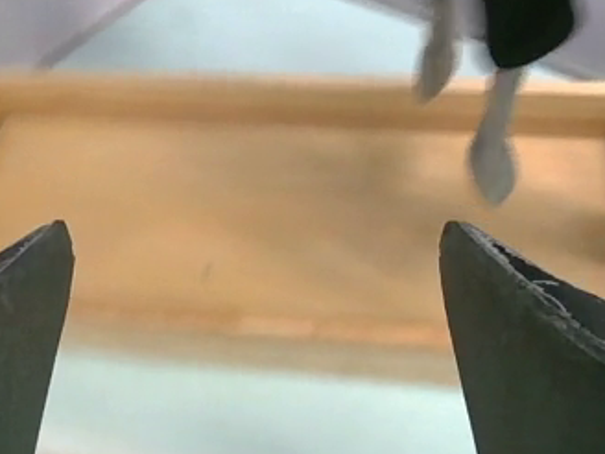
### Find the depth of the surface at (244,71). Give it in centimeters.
68.6 centimeters

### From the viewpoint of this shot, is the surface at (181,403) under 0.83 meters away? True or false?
True

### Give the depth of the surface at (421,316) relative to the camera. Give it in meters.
0.502 meters

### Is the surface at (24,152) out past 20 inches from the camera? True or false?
True

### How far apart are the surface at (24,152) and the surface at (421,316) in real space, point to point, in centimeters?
36.8 centimeters

